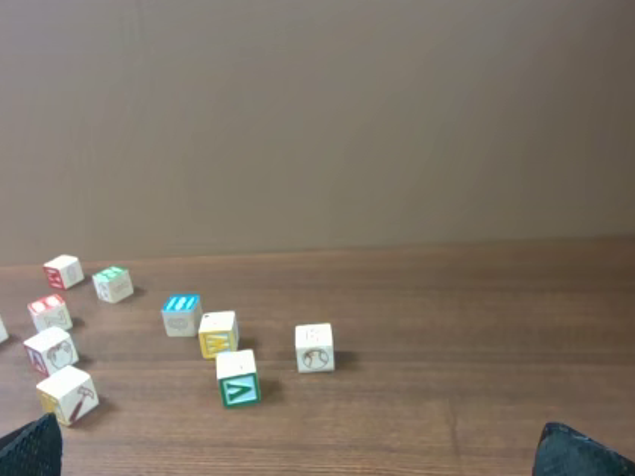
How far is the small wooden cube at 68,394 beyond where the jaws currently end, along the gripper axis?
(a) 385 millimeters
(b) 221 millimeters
b
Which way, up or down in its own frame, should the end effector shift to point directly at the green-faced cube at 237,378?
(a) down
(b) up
a
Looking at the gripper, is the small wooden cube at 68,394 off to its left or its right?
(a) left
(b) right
a
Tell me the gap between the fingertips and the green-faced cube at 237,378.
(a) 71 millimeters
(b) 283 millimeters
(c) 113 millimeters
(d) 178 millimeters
b
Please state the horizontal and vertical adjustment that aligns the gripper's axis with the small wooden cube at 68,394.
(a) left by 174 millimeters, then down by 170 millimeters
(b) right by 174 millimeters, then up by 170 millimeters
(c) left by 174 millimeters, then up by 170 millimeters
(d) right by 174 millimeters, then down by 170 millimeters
a
